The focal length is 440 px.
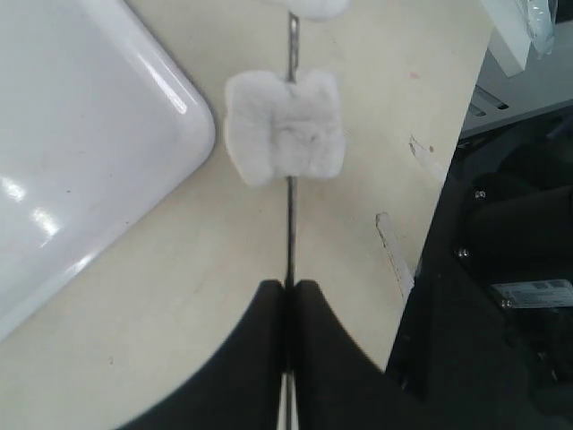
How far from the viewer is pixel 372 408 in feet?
0.210

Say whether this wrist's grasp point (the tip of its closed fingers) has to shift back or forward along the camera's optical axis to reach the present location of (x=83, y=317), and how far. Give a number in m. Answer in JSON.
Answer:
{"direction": "forward", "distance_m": 0.090}

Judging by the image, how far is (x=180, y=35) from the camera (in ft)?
0.952

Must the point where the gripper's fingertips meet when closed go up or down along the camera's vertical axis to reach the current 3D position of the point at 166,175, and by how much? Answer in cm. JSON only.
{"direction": "up", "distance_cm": 4.3}

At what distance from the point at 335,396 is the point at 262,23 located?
322 mm

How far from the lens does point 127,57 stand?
0.846 ft

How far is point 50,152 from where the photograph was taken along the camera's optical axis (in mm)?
219

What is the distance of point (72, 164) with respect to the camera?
0.734 ft

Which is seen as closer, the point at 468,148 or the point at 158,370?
the point at 158,370

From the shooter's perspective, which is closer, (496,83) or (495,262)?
(495,262)

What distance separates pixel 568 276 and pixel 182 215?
11.67 inches

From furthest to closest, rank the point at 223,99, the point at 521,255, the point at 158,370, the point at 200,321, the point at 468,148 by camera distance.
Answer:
1. the point at 468,148
2. the point at 521,255
3. the point at 223,99
4. the point at 200,321
5. the point at 158,370

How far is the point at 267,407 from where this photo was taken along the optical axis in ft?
0.208

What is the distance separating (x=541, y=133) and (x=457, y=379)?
3265mm

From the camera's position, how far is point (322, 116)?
0.108 meters

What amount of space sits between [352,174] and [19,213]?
23.9 cm

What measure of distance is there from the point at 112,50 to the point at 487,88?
153.9 centimetres

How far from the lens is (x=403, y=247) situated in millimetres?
379

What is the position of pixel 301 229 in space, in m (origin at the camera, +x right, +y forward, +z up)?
(0.011, 0.310, -0.024)

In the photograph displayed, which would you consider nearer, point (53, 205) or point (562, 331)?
point (53, 205)

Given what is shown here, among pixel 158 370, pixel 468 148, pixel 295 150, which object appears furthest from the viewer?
pixel 468 148

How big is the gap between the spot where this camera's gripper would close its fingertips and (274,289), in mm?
15

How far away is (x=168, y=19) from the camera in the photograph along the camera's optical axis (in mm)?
288

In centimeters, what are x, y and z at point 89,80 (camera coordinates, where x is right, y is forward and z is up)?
(-10.6, 24.1, 6.2)

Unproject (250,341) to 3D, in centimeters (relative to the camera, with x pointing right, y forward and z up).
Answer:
(-0.7, 8.4, -2.8)

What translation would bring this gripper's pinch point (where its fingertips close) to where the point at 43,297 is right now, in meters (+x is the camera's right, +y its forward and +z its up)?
(-0.108, 0.076, -0.013)

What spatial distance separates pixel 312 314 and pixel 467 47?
58.0 cm
